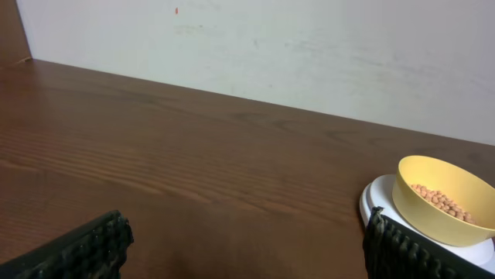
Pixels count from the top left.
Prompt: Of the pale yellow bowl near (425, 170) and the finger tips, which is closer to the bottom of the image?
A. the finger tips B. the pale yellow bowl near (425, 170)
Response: A. the finger tips

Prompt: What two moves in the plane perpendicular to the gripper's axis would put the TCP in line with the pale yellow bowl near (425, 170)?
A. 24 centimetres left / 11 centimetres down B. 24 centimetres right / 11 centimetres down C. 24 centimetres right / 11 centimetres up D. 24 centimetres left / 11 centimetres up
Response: B. 24 centimetres right / 11 centimetres down

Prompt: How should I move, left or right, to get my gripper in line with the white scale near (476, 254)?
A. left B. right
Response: B. right

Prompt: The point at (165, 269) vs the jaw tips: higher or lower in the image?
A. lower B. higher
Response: A. lower

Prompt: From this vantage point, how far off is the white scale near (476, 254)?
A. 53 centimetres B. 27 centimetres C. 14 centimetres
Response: B. 27 centimetres

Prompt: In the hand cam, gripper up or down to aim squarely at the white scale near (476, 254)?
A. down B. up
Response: A. down

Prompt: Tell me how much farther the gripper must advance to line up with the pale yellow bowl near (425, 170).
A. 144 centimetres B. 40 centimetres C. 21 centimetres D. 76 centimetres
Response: C. 21 centimetres

